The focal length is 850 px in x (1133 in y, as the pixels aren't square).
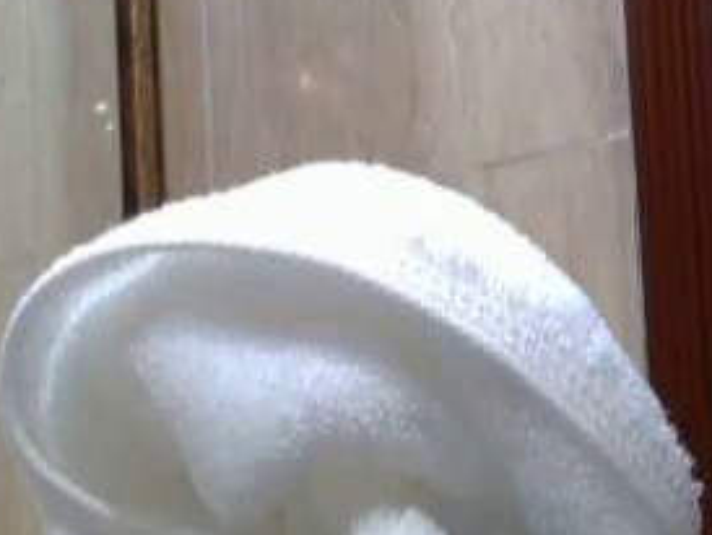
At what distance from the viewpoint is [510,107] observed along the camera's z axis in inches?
27.61

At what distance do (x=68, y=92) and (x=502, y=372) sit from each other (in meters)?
0.84

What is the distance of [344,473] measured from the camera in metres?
0.18

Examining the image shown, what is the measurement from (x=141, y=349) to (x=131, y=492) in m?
0.03

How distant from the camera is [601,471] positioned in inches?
6.91

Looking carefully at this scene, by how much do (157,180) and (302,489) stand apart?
1.804 ft

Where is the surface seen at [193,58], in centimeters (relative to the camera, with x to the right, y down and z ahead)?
(-15.9, -15.2, 83.6)

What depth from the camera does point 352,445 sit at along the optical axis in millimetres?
182

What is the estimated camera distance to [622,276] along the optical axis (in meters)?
0.65

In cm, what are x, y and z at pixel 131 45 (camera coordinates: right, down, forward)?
(-18.8, -13.8, 71.5)

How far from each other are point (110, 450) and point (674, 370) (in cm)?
49.4

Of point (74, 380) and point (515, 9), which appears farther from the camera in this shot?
point (515, 9)

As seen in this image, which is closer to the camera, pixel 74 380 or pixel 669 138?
pixel 74 380

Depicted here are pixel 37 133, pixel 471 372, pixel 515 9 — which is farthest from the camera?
pixel 37 133

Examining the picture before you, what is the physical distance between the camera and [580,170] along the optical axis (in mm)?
672

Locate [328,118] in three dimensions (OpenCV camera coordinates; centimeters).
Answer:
(-2.5, -10.1, 77.7)

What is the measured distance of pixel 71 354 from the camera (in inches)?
7.56

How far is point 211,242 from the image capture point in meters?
0.18

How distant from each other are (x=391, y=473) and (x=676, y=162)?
493 mm

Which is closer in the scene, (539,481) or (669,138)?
(539,481)

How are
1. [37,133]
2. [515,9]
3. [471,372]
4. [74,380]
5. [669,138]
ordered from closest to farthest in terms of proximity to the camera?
[471,372], [74,380], [669,138], [515,9], [37,133]

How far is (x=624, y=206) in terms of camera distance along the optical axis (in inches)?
25.78
